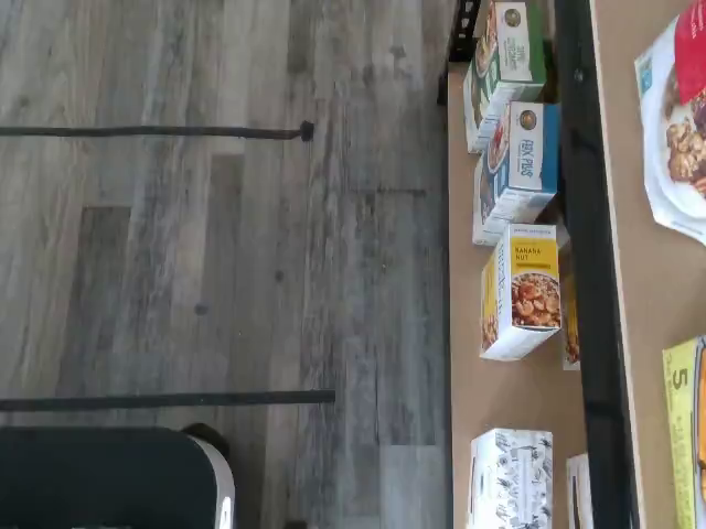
How much farther off is the spot at column 163, row 356 than the spot at column 530, row 79, in cm? -> 17.3
Are the camera and the spot at column 337, row 105 more than 90 centimetres apart? -> yes
how far away is the spot at column 363, row 320 from the camera in this shot
I need it in cm. -> 103.4
How far is the spot at column 530, row 79 to the spot at column 148, row 252, in cm? -> 63.7
Quick one: depth of the spot at column 104, row 256, in cm? -> 107.5
Is the spot at column 148, row 252 more than 200 centimetres from where the picture was taken? -> no
Camera-to-spot at column 458, row 295 range, in cm? -> 96.5
